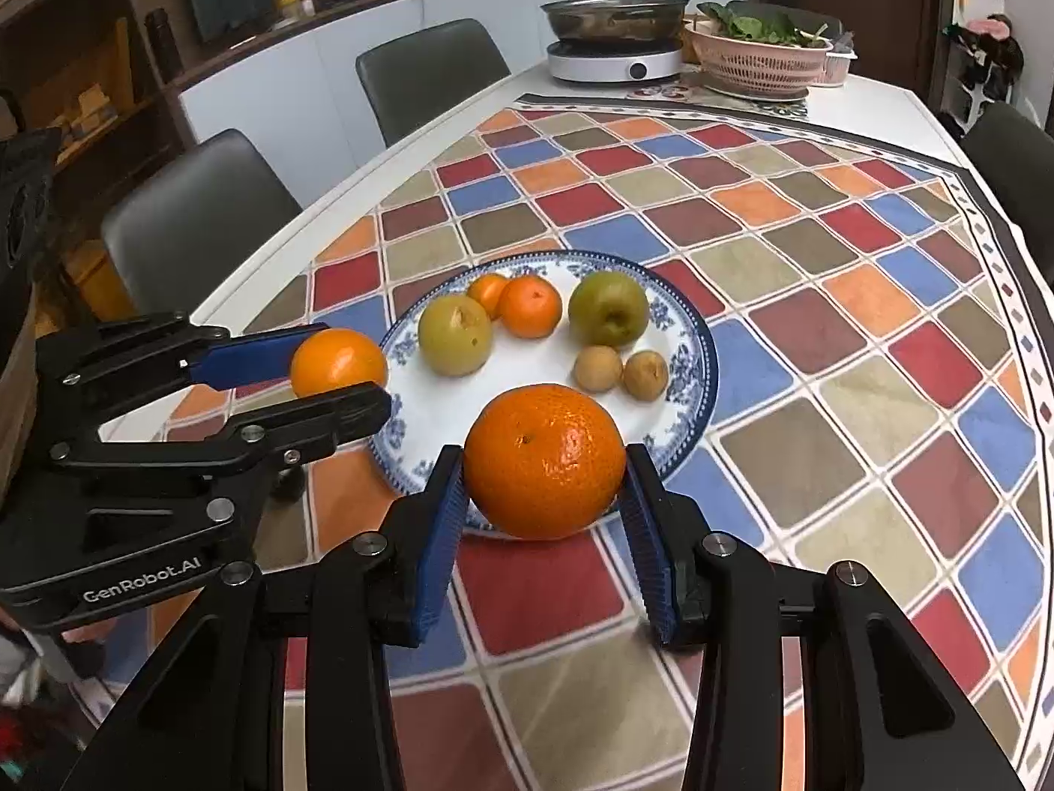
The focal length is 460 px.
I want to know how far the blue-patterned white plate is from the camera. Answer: Approximately 27.4 cm.
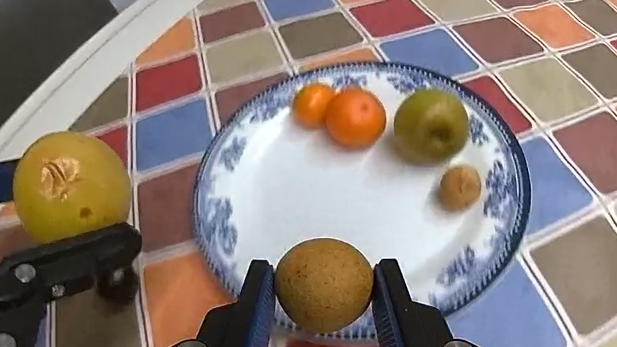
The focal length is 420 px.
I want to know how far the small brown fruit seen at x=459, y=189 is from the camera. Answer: Approximately 24.0 cm.
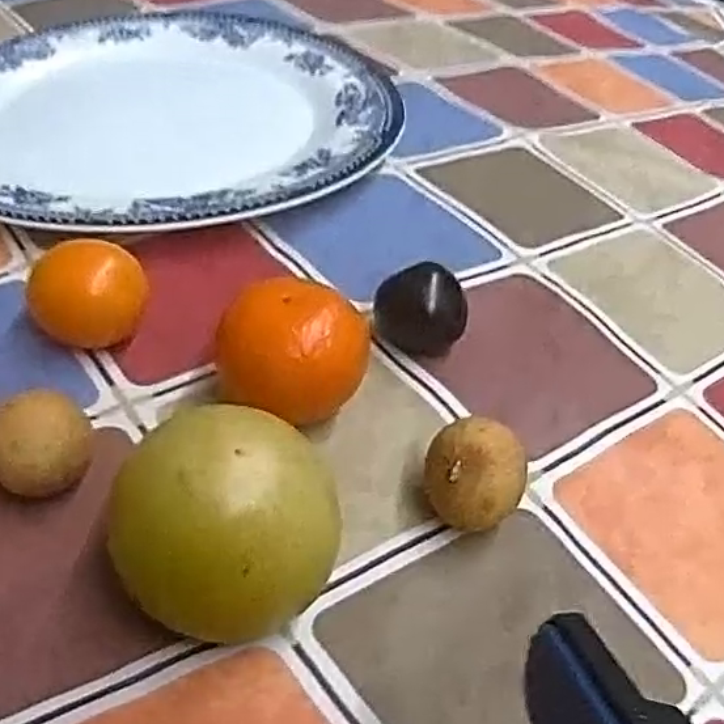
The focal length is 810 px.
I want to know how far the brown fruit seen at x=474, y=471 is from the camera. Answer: Approximately 18.2 cm.
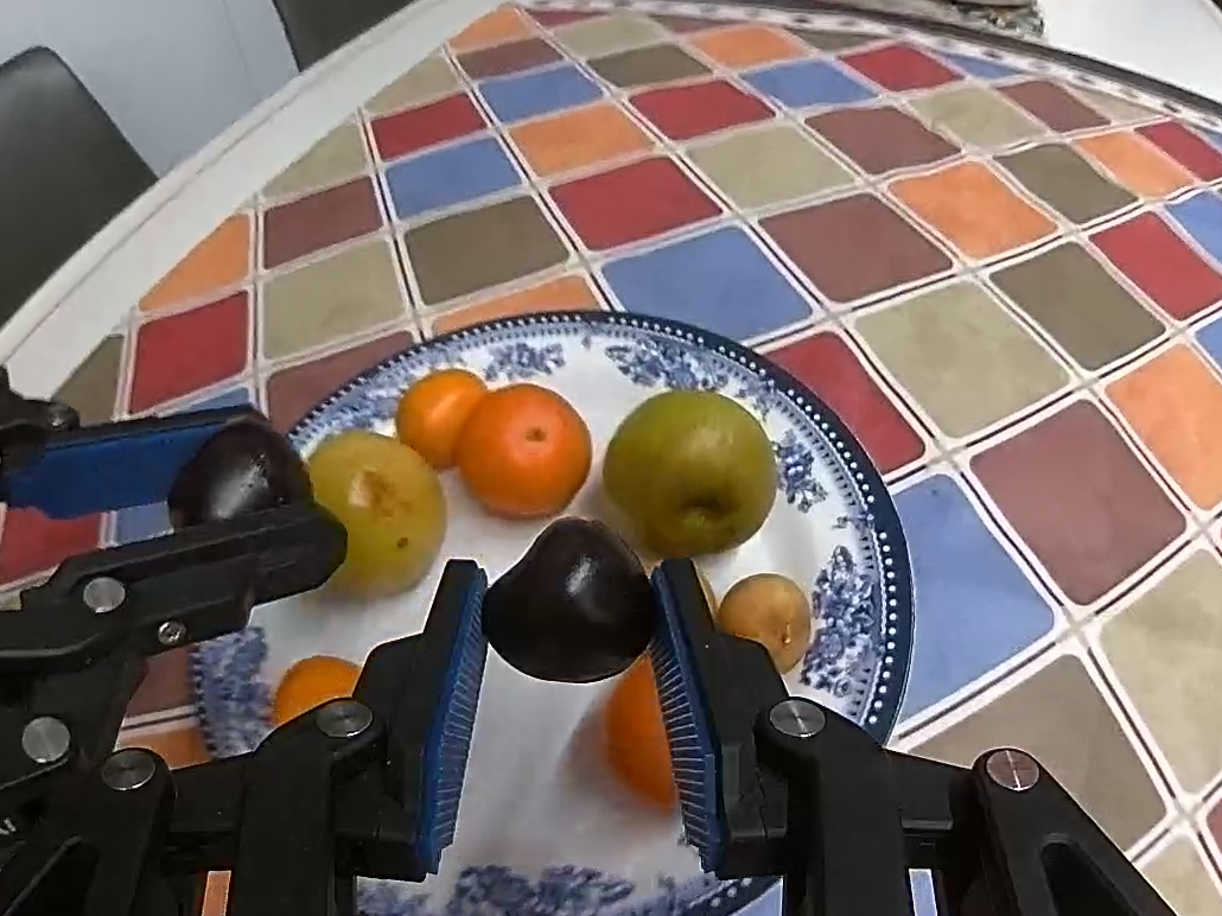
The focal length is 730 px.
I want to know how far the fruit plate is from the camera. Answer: Approximately 15.3 cm.
